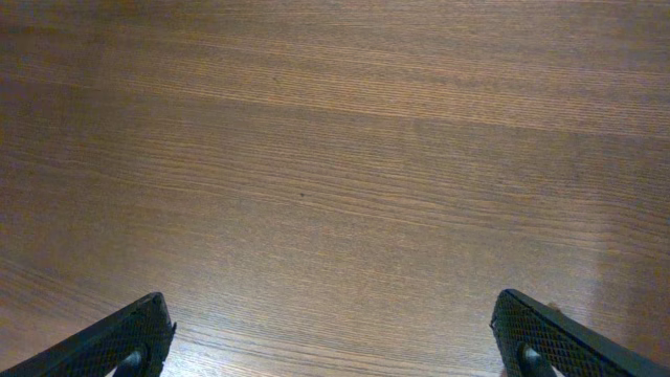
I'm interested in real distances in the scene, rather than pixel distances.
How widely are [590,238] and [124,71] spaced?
1.738ft

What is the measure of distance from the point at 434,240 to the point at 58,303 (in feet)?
1.447

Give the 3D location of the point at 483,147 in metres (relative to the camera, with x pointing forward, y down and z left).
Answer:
(0.329, -0.041, -0.143)

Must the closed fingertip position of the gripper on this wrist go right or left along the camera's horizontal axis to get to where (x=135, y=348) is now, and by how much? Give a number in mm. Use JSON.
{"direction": "left", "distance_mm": 46}

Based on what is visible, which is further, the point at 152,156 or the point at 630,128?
the point at 152,156

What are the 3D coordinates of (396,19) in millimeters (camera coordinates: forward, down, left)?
(350, -176, -62)

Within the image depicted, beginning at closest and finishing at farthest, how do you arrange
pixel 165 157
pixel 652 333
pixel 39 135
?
pixel 652 333, pixel 165 157, pixel 39 135

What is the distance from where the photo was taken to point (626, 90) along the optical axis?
31.0 cm

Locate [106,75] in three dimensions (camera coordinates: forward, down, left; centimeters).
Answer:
(40.7, -13.7, 27.8)

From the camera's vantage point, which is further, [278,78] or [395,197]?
[278,78]

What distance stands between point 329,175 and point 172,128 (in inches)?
7.55

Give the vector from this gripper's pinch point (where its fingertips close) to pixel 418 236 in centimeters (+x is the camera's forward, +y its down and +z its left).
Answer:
(24.0, 1.3, -8.2)

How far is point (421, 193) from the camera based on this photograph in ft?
1.105

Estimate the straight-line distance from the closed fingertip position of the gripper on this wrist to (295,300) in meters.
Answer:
0.273

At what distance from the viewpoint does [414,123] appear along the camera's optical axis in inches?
13.45

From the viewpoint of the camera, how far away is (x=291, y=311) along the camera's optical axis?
0.353m

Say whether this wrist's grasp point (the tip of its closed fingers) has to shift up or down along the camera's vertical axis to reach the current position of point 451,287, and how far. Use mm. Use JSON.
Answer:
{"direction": "down", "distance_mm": 61}

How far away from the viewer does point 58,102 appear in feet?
1.365

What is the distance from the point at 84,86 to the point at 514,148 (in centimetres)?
49.4

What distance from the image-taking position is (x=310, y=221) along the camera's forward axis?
355 mm

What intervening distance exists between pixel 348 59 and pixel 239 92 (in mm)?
125

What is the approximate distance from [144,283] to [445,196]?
0.342m

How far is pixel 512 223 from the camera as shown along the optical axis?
321 millimetres

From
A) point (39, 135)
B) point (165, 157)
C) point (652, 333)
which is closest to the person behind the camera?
point (652, 333)

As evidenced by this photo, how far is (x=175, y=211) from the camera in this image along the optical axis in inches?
15.01

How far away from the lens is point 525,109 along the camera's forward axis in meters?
0.324

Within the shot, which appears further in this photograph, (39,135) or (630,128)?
(39,135)
